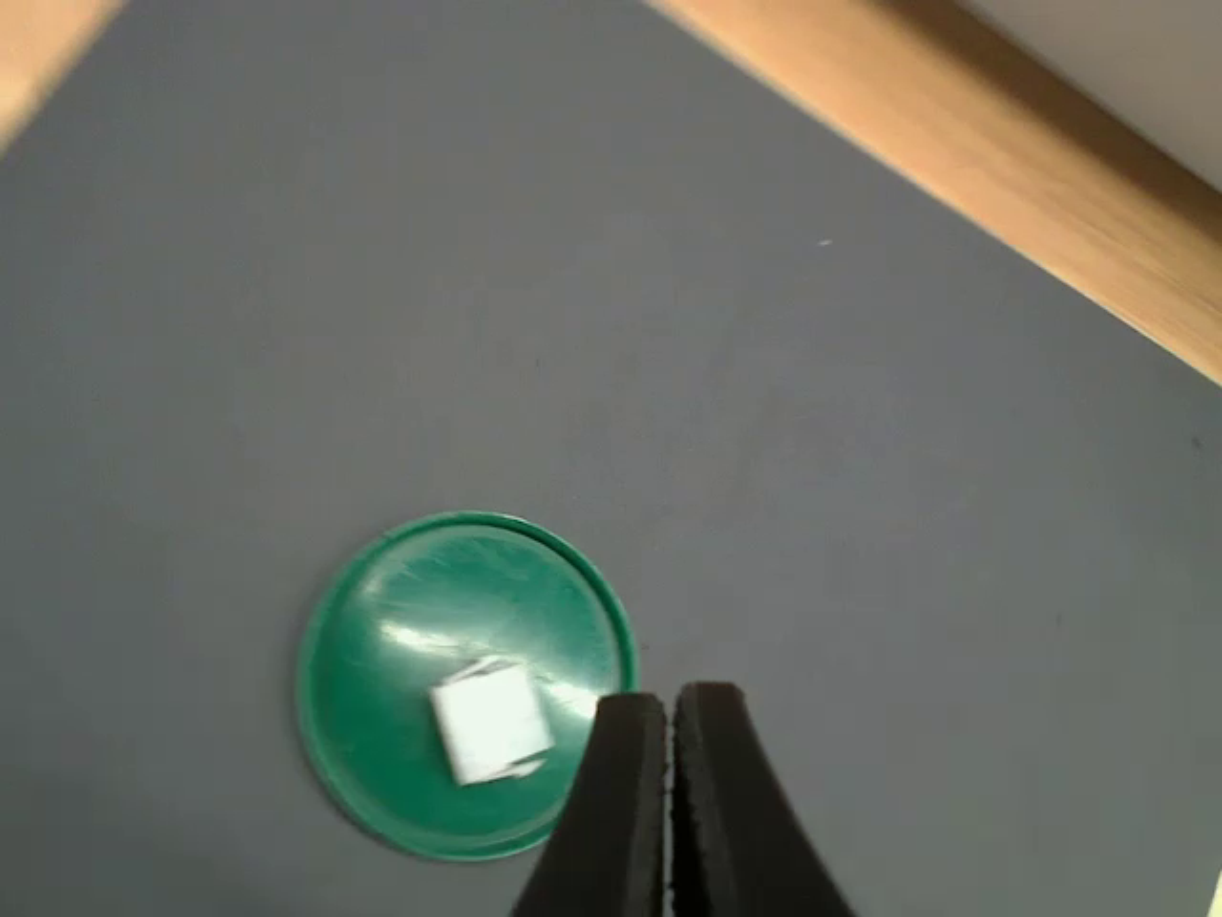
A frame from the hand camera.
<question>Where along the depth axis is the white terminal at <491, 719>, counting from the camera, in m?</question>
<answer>That's 0.294 m.</answer>
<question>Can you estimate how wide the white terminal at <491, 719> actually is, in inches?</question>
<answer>About 1.0 in, judging by the image.</answer>
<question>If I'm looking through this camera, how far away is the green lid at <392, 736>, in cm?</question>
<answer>It's 28.9 cm away.</answer>
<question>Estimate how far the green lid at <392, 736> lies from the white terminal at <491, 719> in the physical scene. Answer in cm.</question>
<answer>I get 2.5 cm.</answer>
